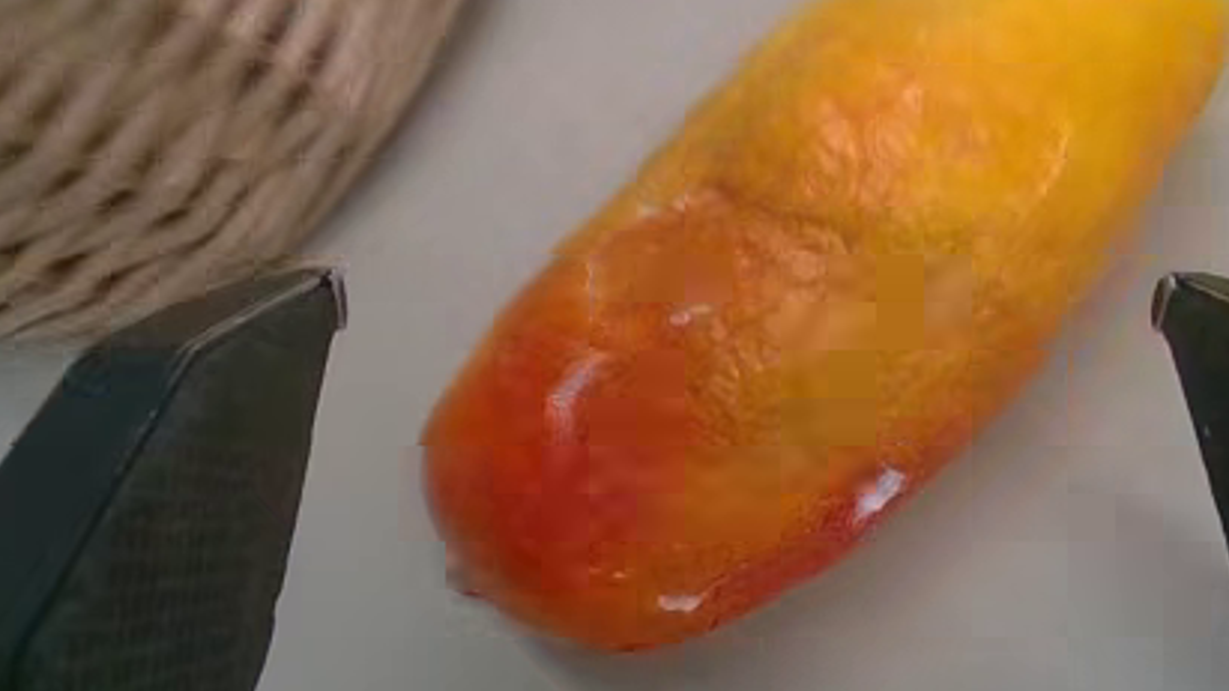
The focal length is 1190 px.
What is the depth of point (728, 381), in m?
0.129
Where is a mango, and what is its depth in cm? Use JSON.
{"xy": [835, 282], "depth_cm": 12.8}
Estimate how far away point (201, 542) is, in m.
0.072
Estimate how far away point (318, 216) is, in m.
0.229
